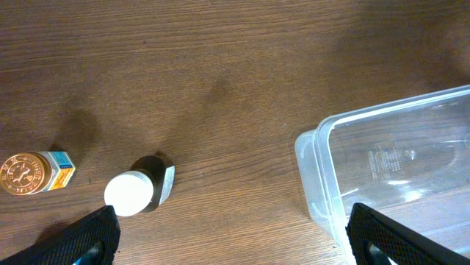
Input: Camera distance of the small jar seen at (37, 172) (centimeters)? Reply in plain English.
Output: The depth is 21.7 centimeters.
Input: Tell me how much farther the gripper must advance to line up with the white cap. Use centimeters. Reply in plain English.
Output: About 6.1 centimeters.
Input: Left or right of the claw is the white cap? Reply in plain English.
Output: My answer: left.
Input: side-to-side offset of the small jar seen at (37, 172) from fingertips
Use centimeters. Reply in plain English.
Output: That's 18.2 centimeters left.
